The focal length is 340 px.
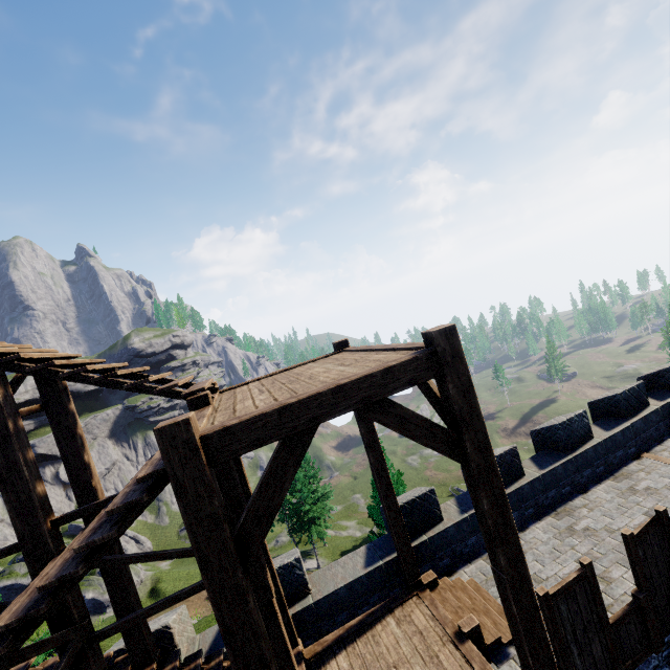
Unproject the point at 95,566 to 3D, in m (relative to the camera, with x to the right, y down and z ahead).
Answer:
(-3.19, 3.09, 4.46)

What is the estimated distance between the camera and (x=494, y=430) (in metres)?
79.1

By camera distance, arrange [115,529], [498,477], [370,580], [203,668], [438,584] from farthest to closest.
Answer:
[370,580], [438,584], [203,668], [498,477], [115,529]

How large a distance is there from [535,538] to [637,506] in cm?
289

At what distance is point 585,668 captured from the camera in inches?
220

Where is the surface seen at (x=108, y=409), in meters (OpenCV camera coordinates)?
(-48.50, 16.02, 71.69)

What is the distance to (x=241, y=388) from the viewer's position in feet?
20.9

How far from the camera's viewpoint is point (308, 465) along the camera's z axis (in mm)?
46125

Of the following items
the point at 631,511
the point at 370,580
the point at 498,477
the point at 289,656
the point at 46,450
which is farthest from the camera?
the point at 46,450

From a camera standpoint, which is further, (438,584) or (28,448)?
(438,584)

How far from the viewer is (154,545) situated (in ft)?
200

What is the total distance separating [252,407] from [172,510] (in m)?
78.4

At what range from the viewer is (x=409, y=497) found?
9.09m

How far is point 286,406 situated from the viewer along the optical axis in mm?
3314

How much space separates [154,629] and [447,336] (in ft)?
28.9

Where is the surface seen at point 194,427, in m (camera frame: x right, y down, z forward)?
(-1.27, 0.84, 3.03)

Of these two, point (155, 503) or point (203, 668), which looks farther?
point (155, 503)

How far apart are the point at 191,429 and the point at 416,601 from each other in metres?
7.47

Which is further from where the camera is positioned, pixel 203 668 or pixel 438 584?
pixel 438 584

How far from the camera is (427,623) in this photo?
22.7ft

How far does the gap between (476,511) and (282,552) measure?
53.8m

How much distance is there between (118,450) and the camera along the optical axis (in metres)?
71.0

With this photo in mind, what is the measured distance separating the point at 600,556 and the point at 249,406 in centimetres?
940
